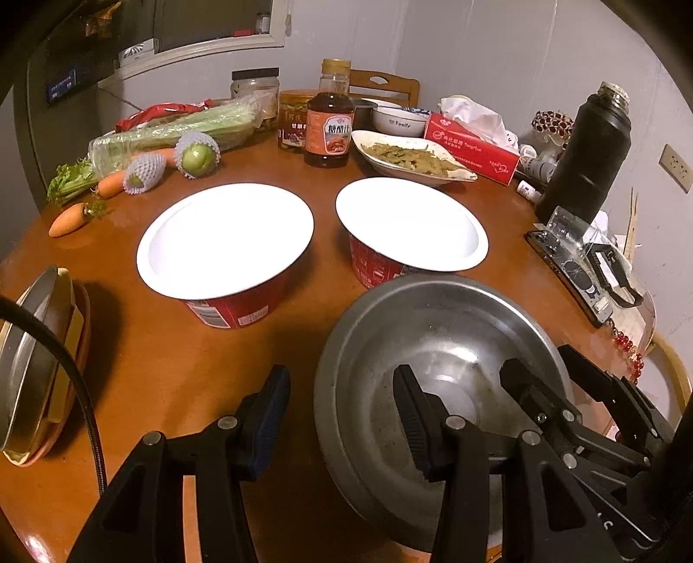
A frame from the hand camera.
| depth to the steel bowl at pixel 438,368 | 0.156 metres |
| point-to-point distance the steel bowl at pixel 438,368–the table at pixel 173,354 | 0.168 metres |
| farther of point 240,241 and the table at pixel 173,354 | Point 240,241 |
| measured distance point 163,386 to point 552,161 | 0.885 metres |
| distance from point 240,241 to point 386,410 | 0.143 metres |
